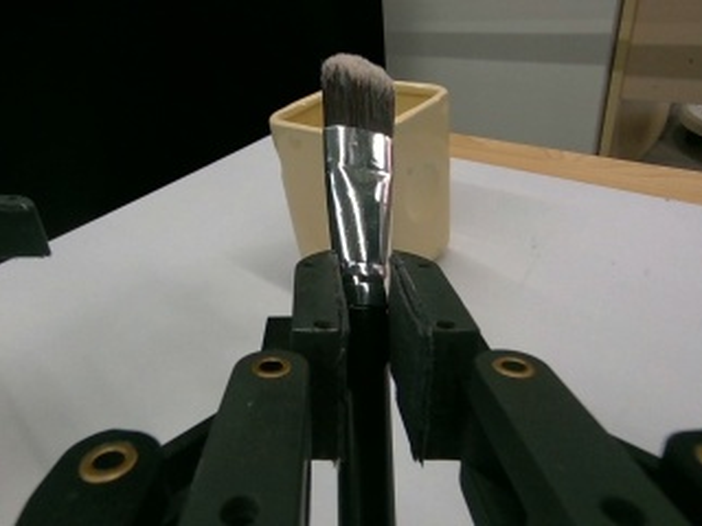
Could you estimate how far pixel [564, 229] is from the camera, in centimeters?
33.5 cm
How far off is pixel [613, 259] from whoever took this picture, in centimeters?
30.1 cm
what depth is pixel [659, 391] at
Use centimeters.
22.2 cm
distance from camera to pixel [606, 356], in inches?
9.5 in
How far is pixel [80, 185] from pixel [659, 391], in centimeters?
96.8 cm
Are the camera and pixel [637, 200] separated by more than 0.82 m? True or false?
False
